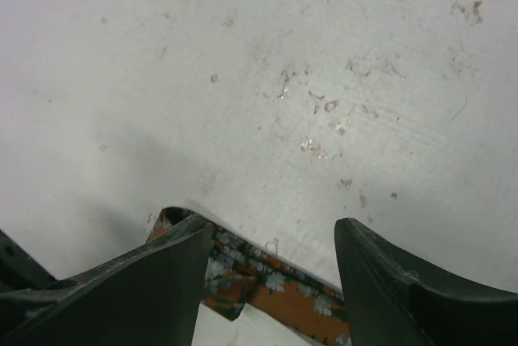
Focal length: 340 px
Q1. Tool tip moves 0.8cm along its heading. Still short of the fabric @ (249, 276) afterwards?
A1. yes

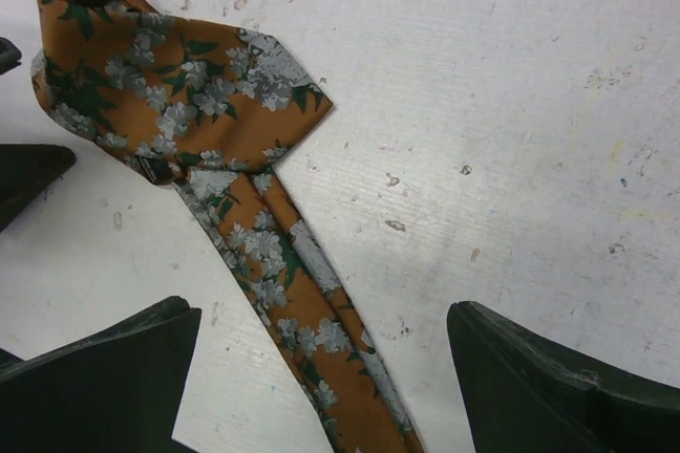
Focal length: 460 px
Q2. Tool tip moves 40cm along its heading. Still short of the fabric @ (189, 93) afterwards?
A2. no

